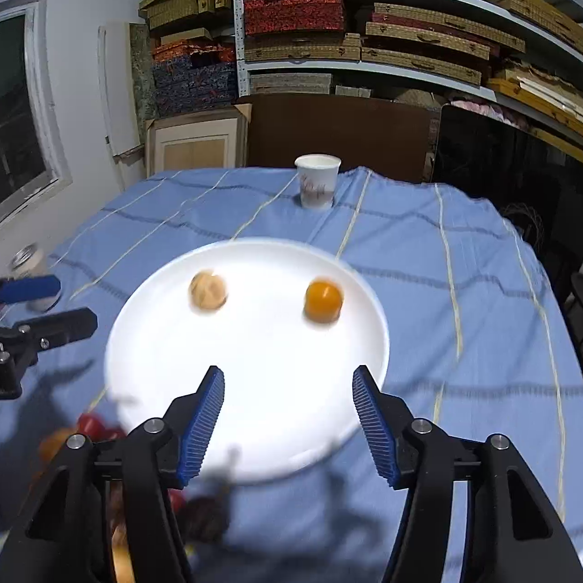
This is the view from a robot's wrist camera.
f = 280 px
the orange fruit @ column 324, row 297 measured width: 35 mm.
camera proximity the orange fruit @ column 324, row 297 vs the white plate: The white plate.
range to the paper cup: 403 mm.
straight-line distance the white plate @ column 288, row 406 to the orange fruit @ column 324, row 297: 104 mm.
